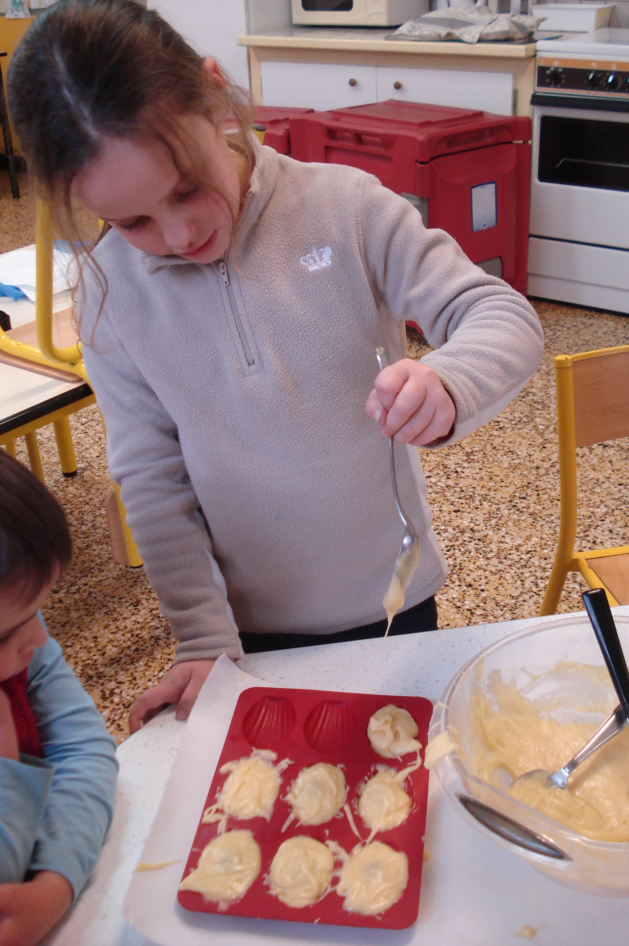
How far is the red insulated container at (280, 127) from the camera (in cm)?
318.9
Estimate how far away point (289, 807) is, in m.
0.678
